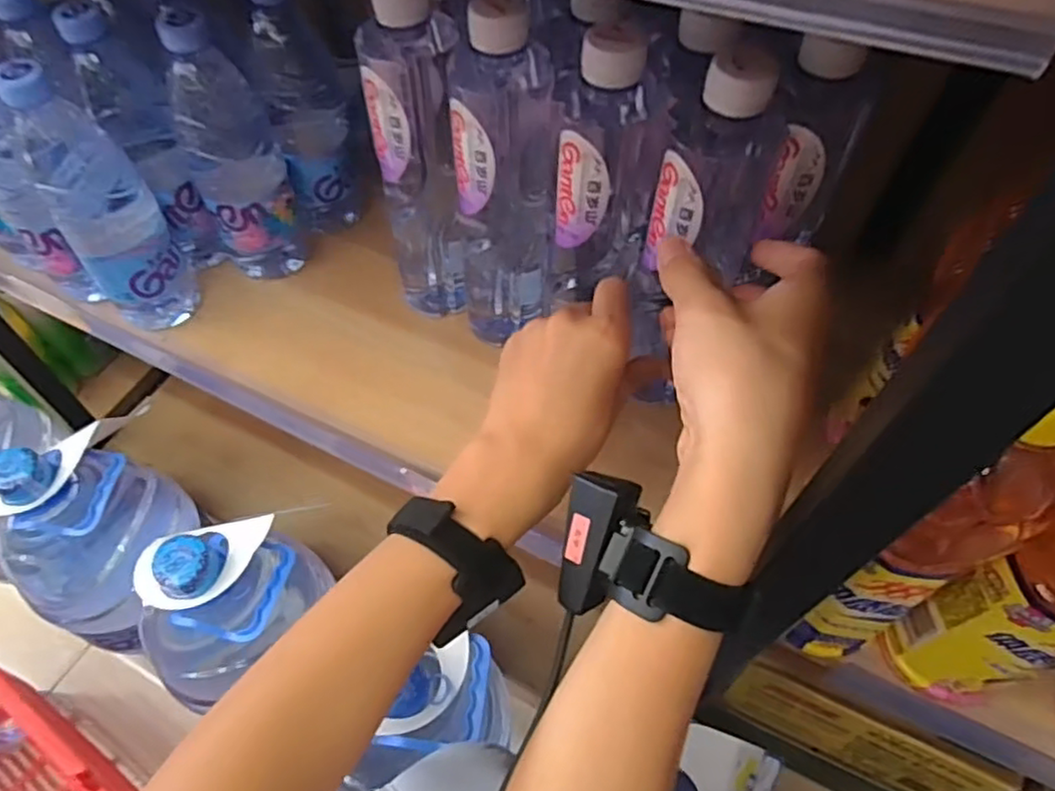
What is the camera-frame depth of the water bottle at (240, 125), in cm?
51.6
